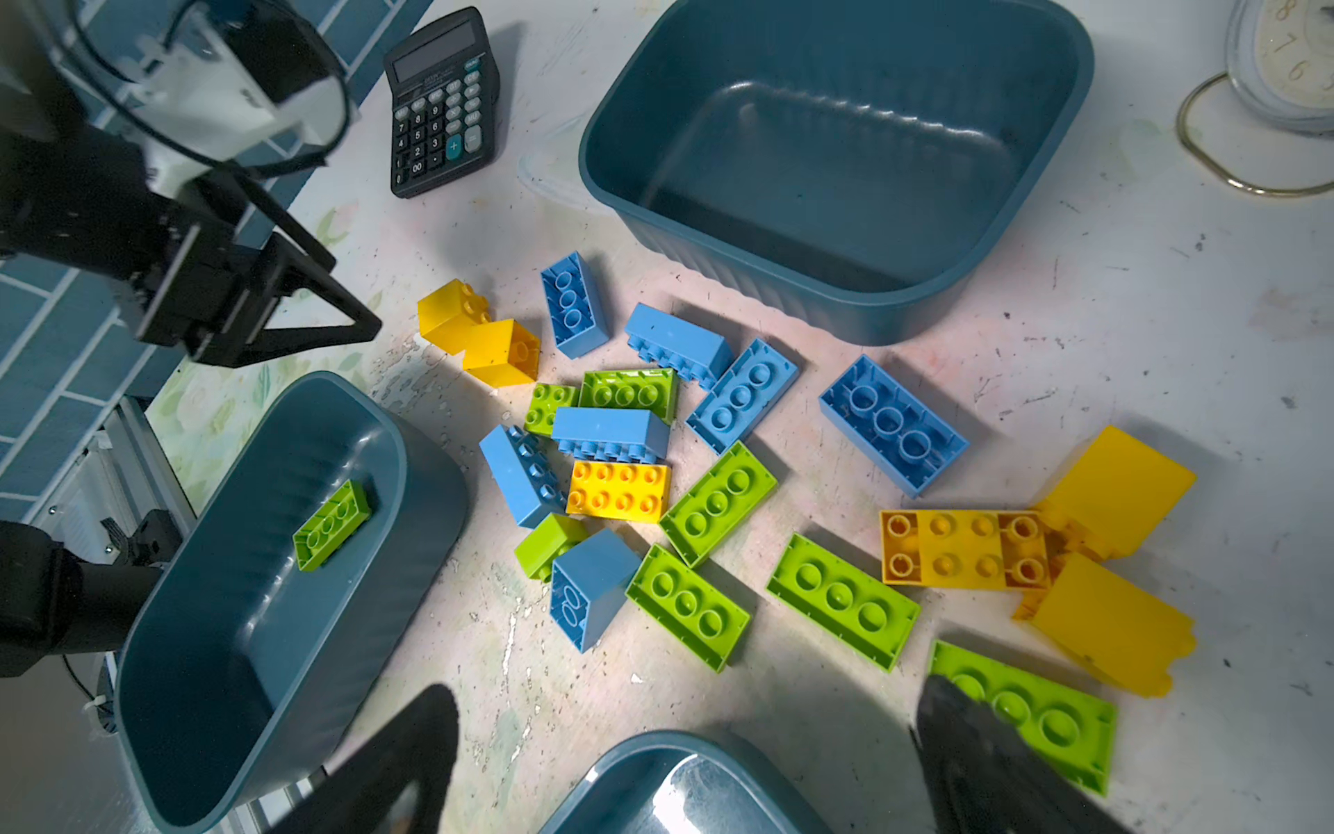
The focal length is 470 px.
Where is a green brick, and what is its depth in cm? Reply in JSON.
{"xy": [863, 612], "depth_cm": 22.0}
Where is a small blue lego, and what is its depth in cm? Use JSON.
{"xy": [521, 470], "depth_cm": 28.4}
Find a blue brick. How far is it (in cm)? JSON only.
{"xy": [891, 427], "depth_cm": 23.7}
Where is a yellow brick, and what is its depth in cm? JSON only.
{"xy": [613, 491], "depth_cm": 28.3}
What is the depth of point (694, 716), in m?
0.241
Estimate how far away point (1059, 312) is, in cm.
23.7
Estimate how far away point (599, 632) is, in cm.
26.3
